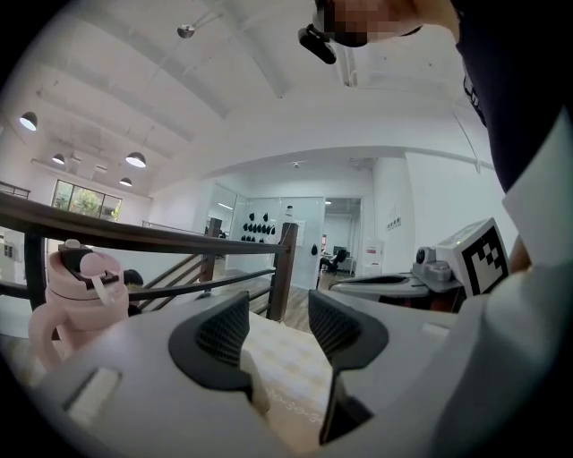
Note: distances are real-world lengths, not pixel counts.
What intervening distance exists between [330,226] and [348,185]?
3.71m

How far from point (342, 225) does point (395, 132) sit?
562.5 centimetres

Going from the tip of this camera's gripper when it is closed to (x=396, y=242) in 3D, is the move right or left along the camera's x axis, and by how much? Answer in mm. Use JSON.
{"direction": "right", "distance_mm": 1449}

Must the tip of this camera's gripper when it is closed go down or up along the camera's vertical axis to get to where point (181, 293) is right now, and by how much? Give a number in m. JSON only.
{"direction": "down", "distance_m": 0.235}

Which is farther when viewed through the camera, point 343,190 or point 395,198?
point 343,190

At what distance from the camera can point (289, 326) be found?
1.58 metres

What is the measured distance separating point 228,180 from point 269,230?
76.91 inches

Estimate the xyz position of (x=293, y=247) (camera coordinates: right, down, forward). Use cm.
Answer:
(11.0, 23.1, 152.5)

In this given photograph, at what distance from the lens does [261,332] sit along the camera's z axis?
0.40m

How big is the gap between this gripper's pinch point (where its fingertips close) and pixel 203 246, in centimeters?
57.2

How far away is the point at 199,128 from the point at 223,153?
1.85 m

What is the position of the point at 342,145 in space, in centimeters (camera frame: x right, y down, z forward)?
(68.2, -94.9, 135.3)

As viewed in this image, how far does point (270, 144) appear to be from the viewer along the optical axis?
5.930ft

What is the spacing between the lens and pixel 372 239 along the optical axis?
2.10 m

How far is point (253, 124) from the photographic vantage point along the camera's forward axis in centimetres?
208.8

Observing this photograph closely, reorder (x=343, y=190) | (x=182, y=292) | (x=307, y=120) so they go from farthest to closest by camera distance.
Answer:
(x=343, y=190), (x=307, y=120), (x=182, y=292)

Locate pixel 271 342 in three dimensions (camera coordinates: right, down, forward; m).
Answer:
(-0.037, 0.369, 0.354)

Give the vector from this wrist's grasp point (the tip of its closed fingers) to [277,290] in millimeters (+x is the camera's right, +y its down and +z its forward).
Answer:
(-67, 628, 1264)

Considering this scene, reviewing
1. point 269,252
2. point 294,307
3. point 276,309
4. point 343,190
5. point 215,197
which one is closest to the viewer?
point 269,252

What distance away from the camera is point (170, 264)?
161.4 centimetres

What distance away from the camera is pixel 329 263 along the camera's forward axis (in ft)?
18.37

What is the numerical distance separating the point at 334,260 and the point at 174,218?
235.58 inches

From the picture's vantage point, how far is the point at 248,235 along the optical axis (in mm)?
4240

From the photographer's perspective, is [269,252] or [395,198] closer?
[269,252]

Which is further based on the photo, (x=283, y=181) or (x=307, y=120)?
(x=283, y=181)

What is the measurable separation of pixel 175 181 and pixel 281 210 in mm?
3223

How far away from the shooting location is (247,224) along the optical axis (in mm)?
4353
